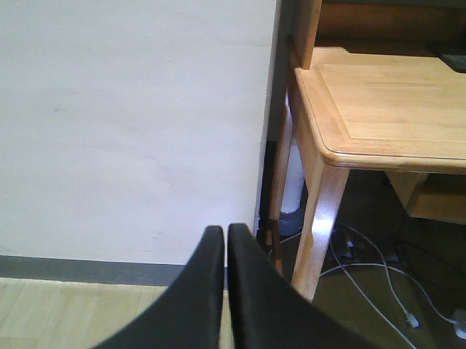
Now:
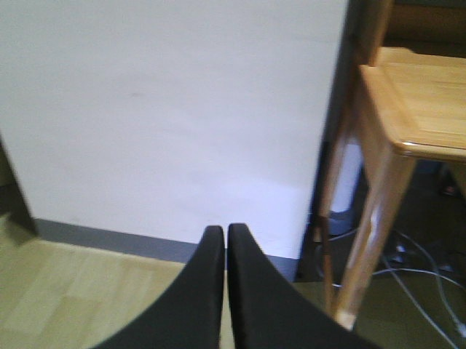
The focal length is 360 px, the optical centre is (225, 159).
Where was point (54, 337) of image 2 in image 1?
out of view
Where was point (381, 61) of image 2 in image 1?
[316, 63]
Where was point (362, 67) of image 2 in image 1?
[296, 70]
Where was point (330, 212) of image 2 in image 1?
[280, 214]
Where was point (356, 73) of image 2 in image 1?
[292, 76]
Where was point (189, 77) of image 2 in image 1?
[114, 88]
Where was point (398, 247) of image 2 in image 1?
[348, 242]
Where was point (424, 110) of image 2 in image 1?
[357, 115]
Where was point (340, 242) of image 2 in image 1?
[291, 244]
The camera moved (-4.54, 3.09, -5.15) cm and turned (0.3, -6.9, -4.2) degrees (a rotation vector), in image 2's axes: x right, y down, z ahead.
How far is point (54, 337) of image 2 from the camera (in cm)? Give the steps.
Same point in image 1: out of view, so can't triangulate
Depth: about 103.0 cm
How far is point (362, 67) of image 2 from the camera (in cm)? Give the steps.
Same point in image 1: (296, 70)
Lens distortion: small
Without the rotation = (296, 70) rotated by (-0.3, 6.9, 4.2) degrees = (349, 76)
Parallax in x = 349 - 362 = -13 px
Pixels from centre = 349 - 225 = 124 px
Depth = (focal length * move right - pixels from centre * move ahead) / parallax = (360 * (-4.54) - 124 * (-5.15)) / (-13) = (-1634.4 - (-638.6)) / (-13) = -995.8 / (-13) = 76.6 cm
